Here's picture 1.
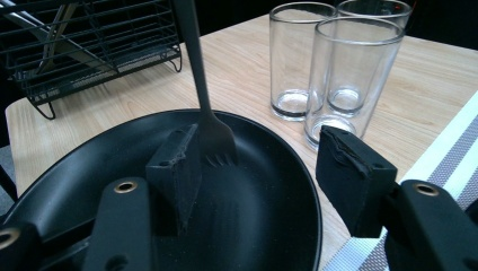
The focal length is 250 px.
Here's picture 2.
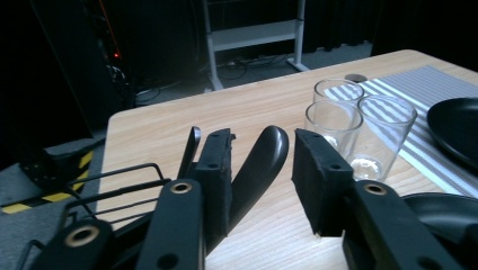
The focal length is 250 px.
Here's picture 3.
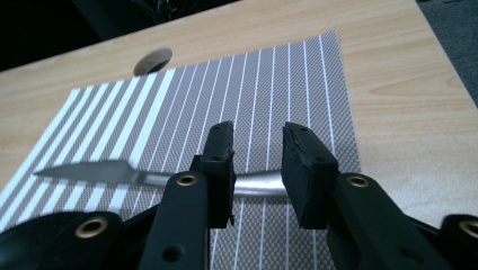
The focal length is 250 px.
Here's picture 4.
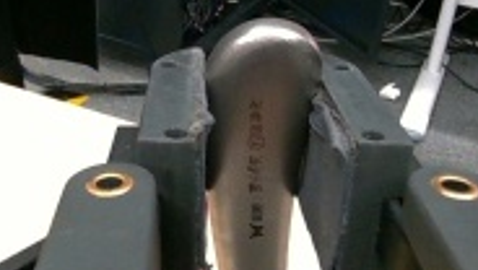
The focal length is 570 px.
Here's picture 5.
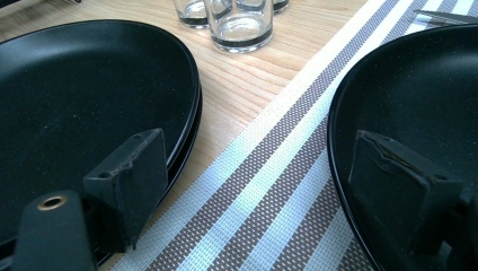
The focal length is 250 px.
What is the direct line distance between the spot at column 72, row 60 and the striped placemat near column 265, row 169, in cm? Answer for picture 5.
18.5 centimetres.
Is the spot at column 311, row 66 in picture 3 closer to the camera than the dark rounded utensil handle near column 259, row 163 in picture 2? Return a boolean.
False
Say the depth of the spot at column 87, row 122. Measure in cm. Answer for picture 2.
127.9 centimetres.
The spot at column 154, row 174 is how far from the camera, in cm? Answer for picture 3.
17.0 centimetres.
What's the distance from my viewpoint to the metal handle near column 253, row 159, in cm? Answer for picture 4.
9.6 centimetres.
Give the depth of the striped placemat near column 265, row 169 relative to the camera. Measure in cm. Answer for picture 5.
14.1 centimetres.
